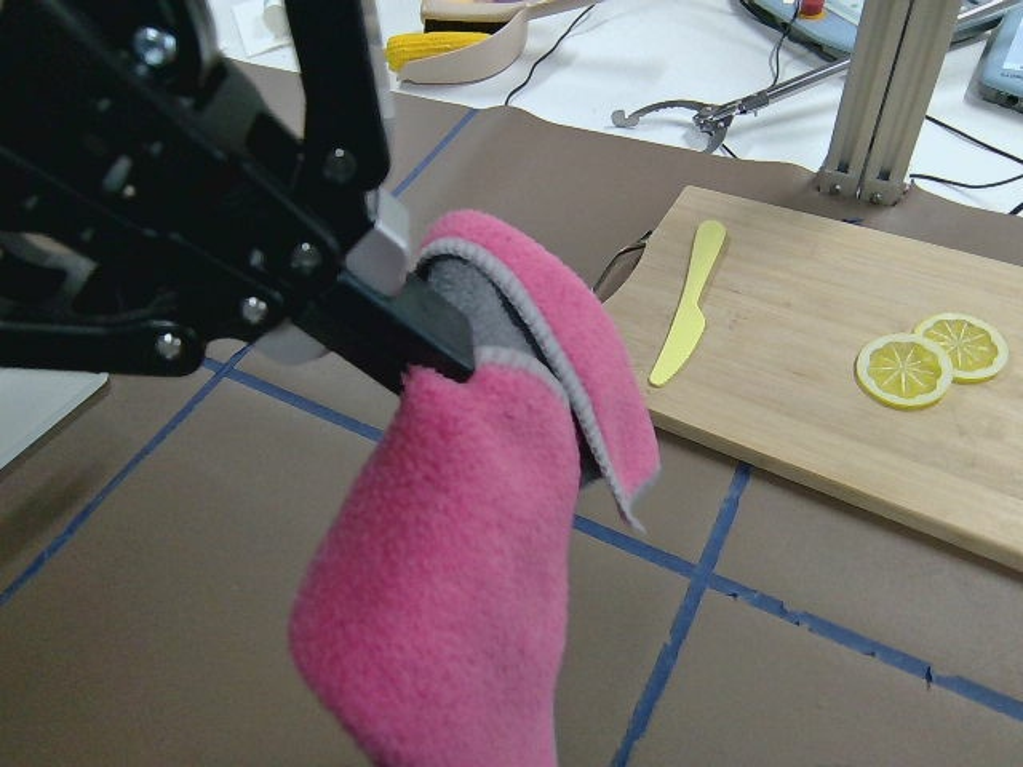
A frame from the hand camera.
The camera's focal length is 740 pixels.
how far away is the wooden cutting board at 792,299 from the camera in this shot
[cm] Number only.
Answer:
55.1
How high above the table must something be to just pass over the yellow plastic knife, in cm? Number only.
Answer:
1.9
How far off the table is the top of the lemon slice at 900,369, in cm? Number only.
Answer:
2.0
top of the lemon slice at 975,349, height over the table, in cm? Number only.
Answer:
1.7
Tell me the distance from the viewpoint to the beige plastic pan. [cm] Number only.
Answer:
103.2
